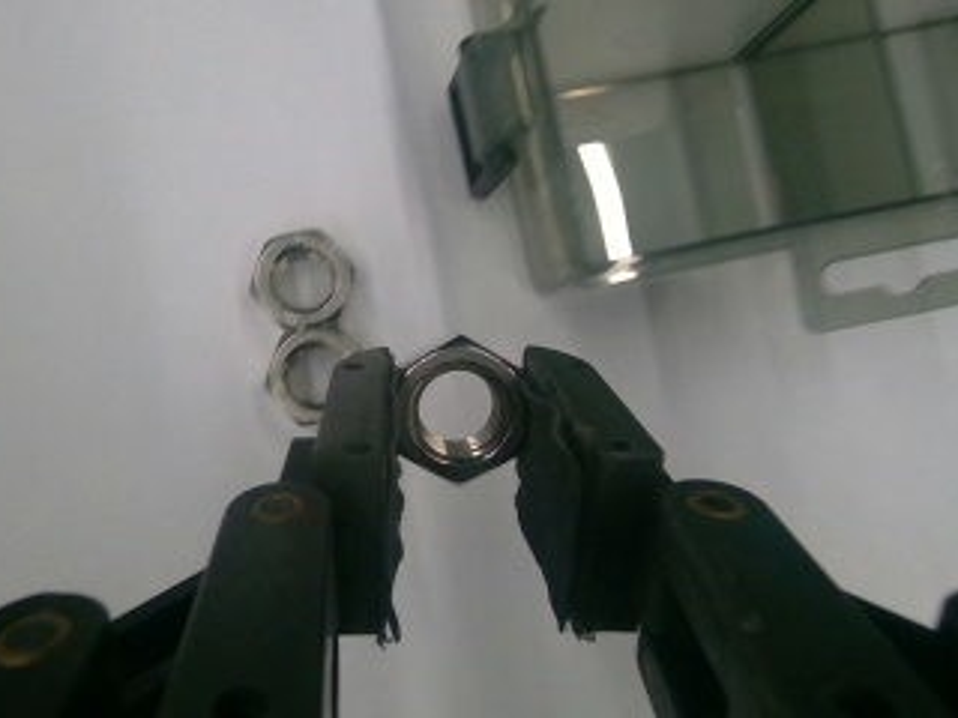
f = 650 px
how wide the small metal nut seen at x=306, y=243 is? 2.2 cm
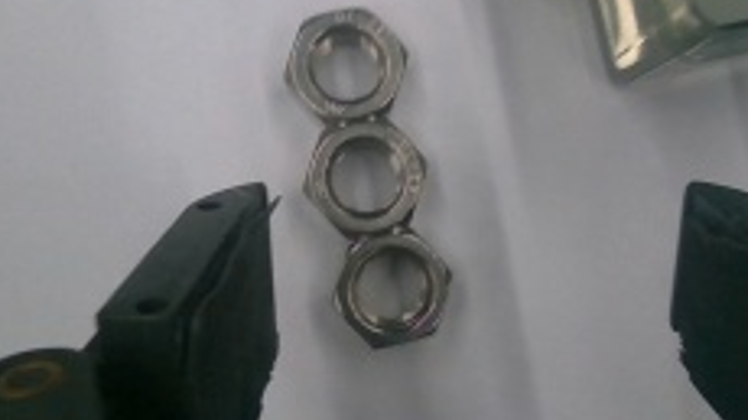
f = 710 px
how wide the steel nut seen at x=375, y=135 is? 2.3 cm
